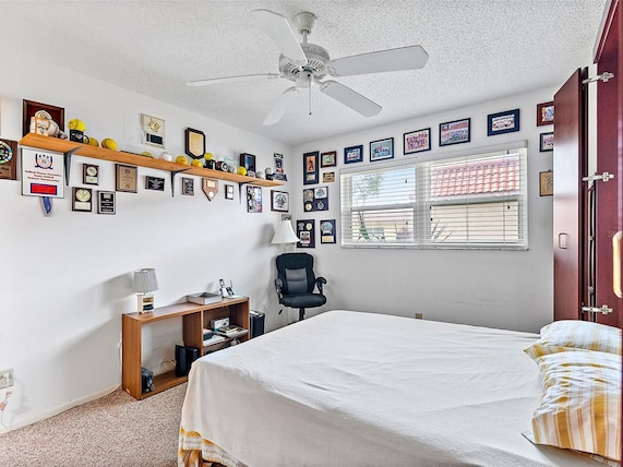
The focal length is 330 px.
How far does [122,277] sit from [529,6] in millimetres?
3335

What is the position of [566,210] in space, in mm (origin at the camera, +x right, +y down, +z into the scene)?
(1691, -156, 2277)

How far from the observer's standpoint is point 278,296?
403 centimetres

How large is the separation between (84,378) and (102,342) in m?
0.27

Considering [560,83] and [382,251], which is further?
[382,251]

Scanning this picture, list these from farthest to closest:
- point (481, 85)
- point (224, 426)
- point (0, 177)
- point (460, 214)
point (460, 214) > point (481, 85) > point (0, 177) > point (224, 426)

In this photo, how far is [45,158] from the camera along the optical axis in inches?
89.9

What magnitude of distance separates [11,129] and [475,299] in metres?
4.06

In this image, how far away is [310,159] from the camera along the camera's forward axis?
14.7 ft

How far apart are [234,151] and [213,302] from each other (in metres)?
1.73

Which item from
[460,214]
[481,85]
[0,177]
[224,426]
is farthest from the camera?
[460,214]

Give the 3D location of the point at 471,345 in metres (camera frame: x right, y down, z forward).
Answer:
(0.94, 0.66, 2.00)

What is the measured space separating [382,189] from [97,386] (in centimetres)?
338

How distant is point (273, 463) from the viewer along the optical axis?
129 centimetres

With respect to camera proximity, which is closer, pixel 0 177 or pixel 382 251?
pixel 0 177

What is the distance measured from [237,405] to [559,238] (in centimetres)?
245

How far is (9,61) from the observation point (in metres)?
2.13

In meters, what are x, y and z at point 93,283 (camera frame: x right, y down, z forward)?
(-1.72, 0.39, 2.54)

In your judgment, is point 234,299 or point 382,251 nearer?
point 234,299

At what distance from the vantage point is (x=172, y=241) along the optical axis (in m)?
3.13

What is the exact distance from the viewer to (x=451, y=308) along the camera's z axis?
3.49m

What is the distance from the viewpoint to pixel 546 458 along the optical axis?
1.00 metres

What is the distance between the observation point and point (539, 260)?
3098 millimetres
